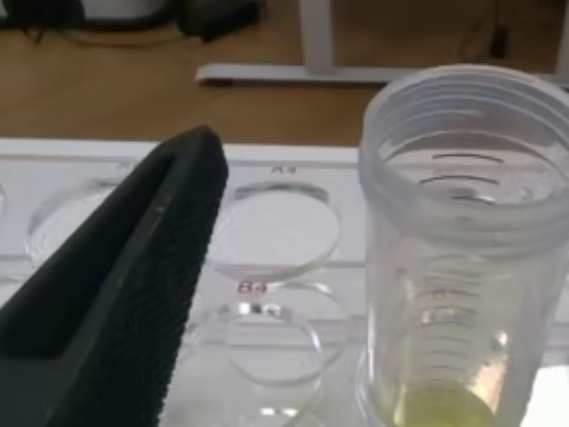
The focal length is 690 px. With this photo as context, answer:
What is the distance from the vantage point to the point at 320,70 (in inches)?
63.19

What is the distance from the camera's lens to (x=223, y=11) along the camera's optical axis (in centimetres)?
186.0

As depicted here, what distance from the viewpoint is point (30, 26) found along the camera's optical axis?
6.359 ft

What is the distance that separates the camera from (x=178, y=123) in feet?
5.163

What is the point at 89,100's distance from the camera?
5.519 ft

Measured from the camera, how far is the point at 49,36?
6.334 ft

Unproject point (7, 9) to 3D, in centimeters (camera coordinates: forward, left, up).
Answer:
(191.7, 69.0, 52.6)

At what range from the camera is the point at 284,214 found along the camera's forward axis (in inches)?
9.83

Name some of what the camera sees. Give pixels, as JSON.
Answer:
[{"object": "yellow tube", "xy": [472, 322]}]

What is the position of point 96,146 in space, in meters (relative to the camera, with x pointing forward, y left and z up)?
(0.301, 0.074, 0.028)

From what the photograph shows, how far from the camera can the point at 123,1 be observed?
186.7 cm
